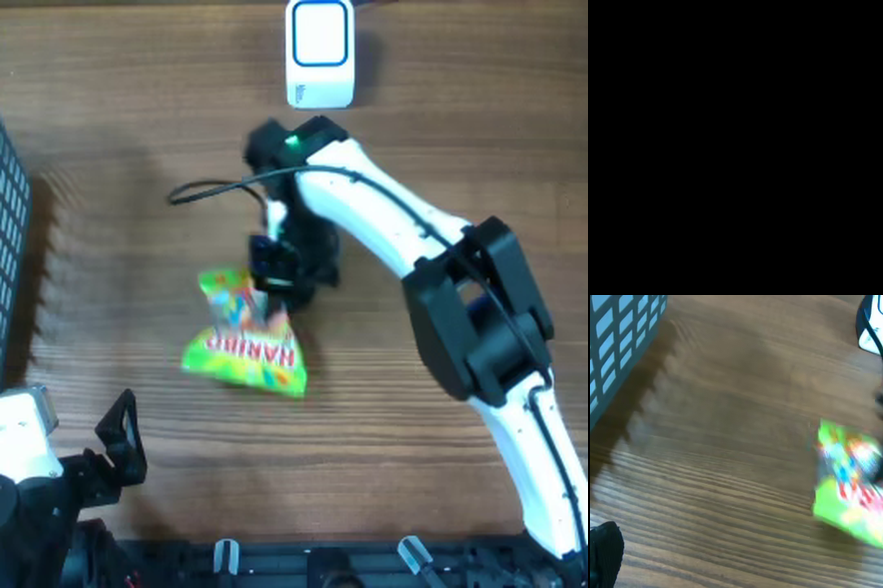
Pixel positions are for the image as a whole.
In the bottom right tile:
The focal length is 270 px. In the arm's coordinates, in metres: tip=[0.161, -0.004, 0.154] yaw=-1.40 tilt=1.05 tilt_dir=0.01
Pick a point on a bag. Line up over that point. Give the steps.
Bag: at (863, 486)
Going straight down, the gripper lands at: (703, 579)
Offset right in the image ≈ 0.160 m
Offset up in the image ≈ 0.093 m
Image right, in the arm's axes = (cos(yaw), sin(yaw)) = (cos(-1.40), sin(-1.40)) = (0.170, -0.985)
Image up, in the arm's axes = (-sin(yaw), cos(yaw)) = (0.985, 0.170)
Move = offset right × image right + offset up × image up = 0.160 × (0.170, -0.985) + 0.093 × (0.985, 0.170) = (0.119, -0.142) m
Target = tip + move = (0.161, -0.004) + (0.119, -0.142) = (0.280, -0.146) m
Length of the move = √(0.119² + (-0.142)²) = 0.185 m
Already lined up (within 0.02 m)? 0.185 ≥ 0.02, so no
